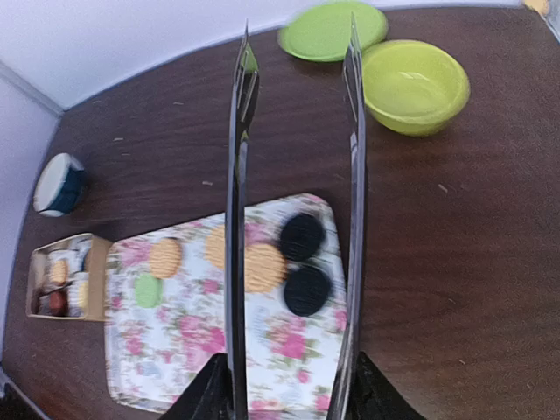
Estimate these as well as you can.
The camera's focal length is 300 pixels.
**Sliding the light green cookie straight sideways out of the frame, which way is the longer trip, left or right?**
right

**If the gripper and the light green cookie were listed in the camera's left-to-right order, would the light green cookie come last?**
no

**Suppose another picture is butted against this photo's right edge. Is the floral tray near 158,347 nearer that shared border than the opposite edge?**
no

